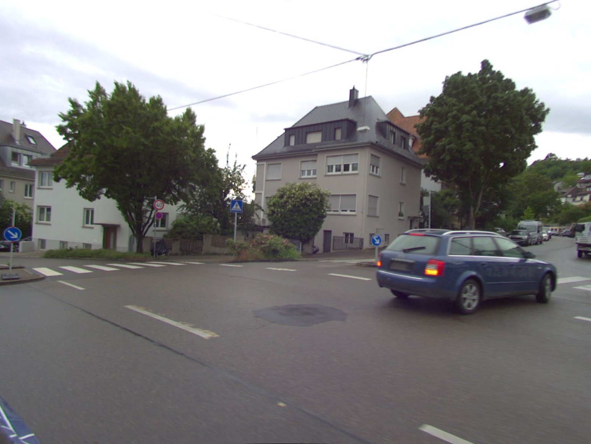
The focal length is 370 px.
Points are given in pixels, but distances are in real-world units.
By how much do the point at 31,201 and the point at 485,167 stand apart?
4543 cm

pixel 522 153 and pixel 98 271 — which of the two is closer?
pixel 98 271

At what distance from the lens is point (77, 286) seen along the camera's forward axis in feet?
32.0

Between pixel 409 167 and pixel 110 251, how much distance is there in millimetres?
25286

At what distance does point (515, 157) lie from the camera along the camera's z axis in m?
27.7

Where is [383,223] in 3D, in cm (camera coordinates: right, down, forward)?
(700, 10, 2962)

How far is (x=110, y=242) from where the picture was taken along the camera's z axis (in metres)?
29.2

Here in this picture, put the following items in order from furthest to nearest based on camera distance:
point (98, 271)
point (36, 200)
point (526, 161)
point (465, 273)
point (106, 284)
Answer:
point (36, 200)
point (526, 161)
point (98, 271)
point (106, 284)
point (465, 273)

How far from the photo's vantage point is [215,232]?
27560 millimetres

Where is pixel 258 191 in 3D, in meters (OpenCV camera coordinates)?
(-3.58, -2.83, 35.51)

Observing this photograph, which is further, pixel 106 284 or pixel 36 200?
pixel 36 200

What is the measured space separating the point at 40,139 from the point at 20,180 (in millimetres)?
9698

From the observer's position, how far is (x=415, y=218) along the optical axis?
3453 cm

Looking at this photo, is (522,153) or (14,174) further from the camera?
(14,174)

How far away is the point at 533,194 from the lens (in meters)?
69.8

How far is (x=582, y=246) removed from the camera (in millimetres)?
23043

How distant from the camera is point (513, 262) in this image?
7.12 metres

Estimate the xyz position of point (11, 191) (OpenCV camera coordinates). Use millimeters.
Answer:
(-28882, -3028, 36905)

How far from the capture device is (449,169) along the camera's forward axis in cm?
2958

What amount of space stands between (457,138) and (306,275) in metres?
20.3

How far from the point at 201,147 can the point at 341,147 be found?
441 inches

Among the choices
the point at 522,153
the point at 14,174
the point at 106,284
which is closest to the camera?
the point at 106,284

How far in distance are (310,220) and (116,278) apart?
1497cm
